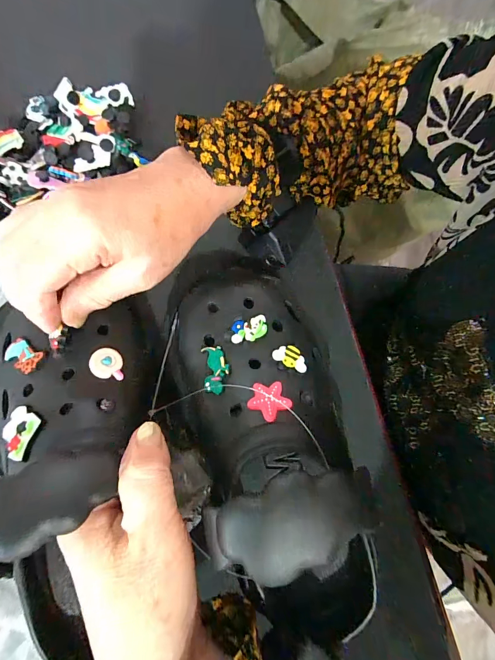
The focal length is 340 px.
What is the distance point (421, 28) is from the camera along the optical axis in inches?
23.43

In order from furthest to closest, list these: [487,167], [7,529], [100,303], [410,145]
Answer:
[410,145] > [487,167] > [100,303] > [7,529]

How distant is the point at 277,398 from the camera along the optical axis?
200mm

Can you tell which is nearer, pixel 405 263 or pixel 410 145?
pixel 410 145

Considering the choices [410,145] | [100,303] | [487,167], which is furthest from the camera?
[410,145]

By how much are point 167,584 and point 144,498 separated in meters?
0.035

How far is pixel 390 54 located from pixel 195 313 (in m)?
0.692

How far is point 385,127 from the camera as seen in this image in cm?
26.6

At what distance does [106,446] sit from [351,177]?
27.8 cm

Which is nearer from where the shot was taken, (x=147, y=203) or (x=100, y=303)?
(x=147, y=203)

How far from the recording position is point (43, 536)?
5.75 inches

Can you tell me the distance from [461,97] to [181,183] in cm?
19.5

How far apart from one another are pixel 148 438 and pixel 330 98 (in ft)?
0.907

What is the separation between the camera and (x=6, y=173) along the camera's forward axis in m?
0.305

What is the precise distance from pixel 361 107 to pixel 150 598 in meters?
0.344

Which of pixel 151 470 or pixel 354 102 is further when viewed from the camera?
pixel 354 102

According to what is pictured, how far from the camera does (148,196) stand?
181mm

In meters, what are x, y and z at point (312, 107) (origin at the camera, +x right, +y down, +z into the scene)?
(0.049, -0.167, 0.257)

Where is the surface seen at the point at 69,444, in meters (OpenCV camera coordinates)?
(-0.093, 0.060, 0.179)

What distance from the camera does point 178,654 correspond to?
0.473 ft

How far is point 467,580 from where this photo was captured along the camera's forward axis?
0.254 meters

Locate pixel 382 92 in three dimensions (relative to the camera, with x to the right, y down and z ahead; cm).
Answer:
(10.3, -18.2, 26.3)

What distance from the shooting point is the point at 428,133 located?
247 millimetres
